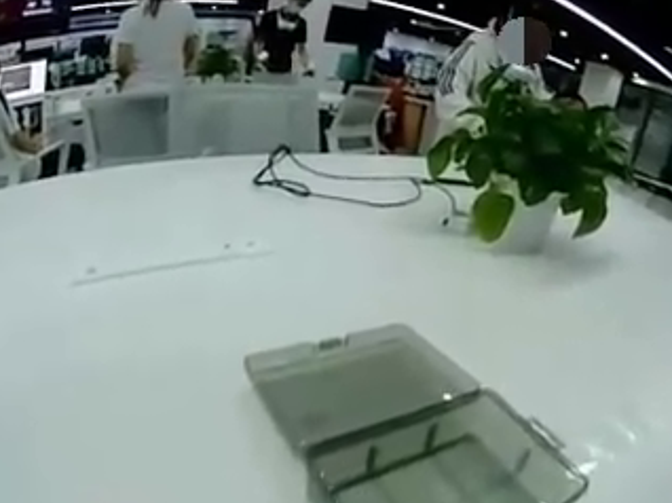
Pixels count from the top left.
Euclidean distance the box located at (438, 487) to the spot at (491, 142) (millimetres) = 566
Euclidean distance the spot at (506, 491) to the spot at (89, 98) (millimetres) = 1897
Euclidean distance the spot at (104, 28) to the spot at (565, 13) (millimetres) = 5313
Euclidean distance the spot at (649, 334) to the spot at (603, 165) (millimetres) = 280
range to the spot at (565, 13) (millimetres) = 4409
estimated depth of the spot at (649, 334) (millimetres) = 527
